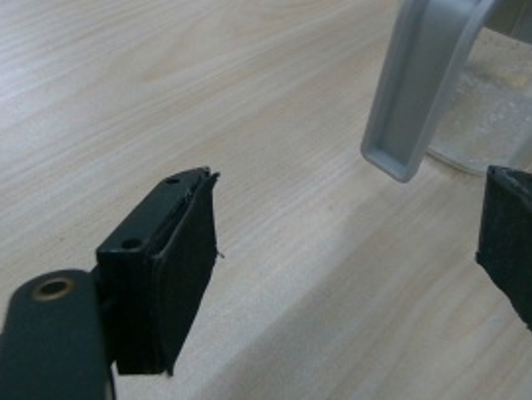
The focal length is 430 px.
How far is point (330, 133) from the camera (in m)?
0.20
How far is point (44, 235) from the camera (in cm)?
15.4
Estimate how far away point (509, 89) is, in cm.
15.3
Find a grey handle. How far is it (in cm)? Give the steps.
Location: (450, 0)
Edges: (389, 48), (456, 82)
Apparent size = √((456 − 389)² + (82 − 48)²) = 75 px
Physical size ≈ 2.2 cm
Distance from the camera = focal length × physical size ÷ apparent size = 430 × 2.2 ÷ 75 = 12.6 cm
